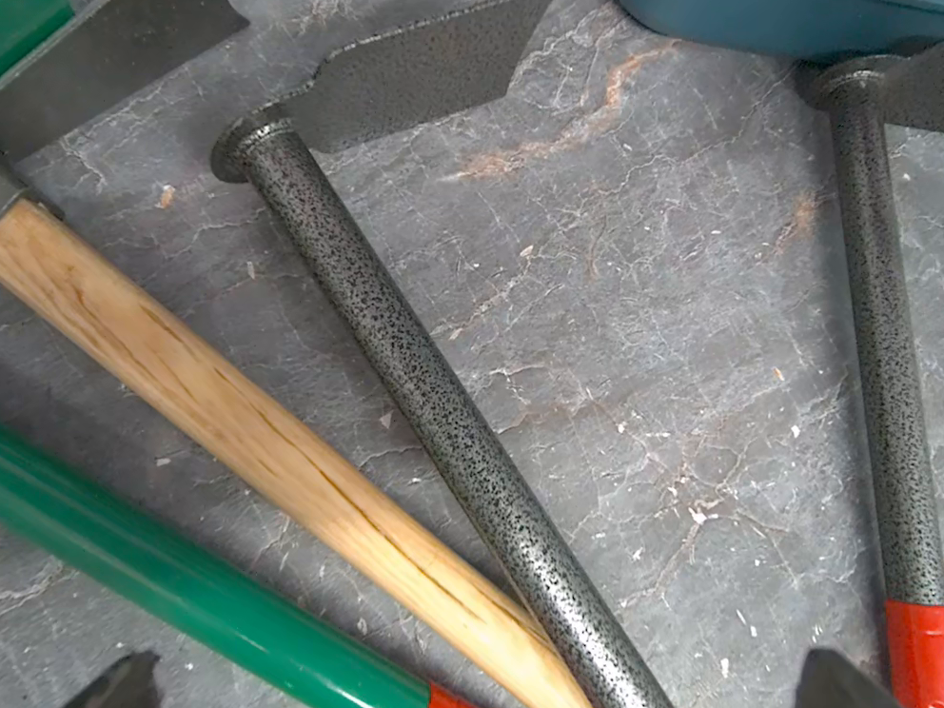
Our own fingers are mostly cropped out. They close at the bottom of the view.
tool tip to the spare hoes at (442, 420) along axis - 109 mm.
sideways offset of the spare hoes at (442, 420) from fingertips - 9 mm left.
